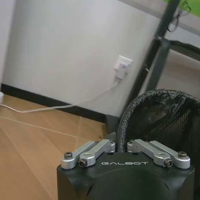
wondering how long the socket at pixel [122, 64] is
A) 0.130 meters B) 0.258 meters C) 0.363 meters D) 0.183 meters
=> A
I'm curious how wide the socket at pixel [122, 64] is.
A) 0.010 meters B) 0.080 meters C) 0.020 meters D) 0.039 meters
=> B
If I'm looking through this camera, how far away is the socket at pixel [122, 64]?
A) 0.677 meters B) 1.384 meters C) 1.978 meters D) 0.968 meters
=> D
